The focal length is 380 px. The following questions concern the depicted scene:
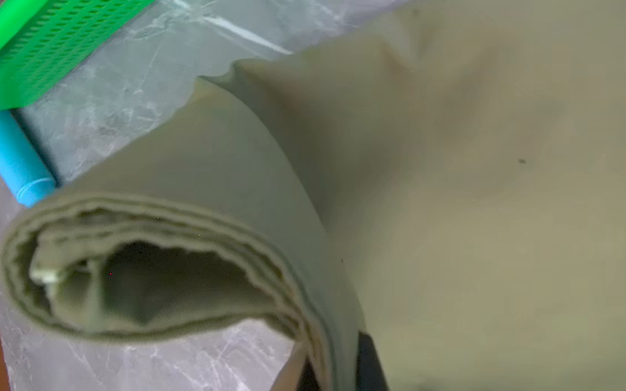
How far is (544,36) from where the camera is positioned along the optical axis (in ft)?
0.505

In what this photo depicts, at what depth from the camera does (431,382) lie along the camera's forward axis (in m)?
0.205

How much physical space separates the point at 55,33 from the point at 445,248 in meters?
0.286

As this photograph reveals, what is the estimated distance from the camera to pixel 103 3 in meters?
0.250

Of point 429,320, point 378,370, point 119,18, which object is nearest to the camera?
point 378,370

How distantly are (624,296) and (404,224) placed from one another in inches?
3.76

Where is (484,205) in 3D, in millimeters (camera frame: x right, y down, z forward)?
(81, 4, 175)

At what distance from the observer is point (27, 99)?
0.362 meters

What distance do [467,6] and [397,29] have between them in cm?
3.7

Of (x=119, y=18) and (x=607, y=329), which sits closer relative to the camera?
(x=607, y=329)

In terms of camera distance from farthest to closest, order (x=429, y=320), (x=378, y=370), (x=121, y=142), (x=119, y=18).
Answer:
1. (x=121, y=142)
2. (x=119, y=18)
3. (x=429, y=320)
4. (x=378, y=370)

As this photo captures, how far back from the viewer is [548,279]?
0.545 feet

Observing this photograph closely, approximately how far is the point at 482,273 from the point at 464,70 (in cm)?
9.2

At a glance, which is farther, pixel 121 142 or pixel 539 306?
pixel 121 142

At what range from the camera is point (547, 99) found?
15.5cm

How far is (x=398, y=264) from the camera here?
0.202 metres

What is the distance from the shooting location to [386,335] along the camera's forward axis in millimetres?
212

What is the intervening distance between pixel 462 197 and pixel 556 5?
0.092 metres

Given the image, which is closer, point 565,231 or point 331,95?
point 565,231

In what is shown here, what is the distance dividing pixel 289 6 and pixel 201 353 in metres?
0.244

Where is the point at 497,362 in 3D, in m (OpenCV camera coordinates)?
(0.089, 0.074, 0.185)

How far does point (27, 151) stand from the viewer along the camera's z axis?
0.375 m

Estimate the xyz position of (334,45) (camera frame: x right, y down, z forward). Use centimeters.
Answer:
(1.3, -8.3, 21.2)
